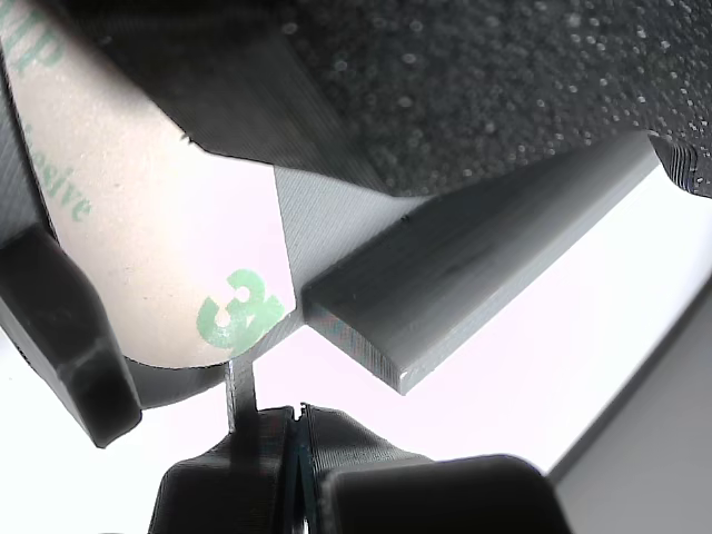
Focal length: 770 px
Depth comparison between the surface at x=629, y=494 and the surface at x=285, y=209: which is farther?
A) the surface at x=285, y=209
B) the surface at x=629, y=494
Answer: B)
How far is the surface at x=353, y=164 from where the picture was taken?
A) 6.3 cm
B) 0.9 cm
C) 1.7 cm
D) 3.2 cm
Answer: A)
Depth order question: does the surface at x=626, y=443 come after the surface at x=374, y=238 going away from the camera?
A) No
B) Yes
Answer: B)
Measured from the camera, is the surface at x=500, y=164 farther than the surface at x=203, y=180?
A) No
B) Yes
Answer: A)
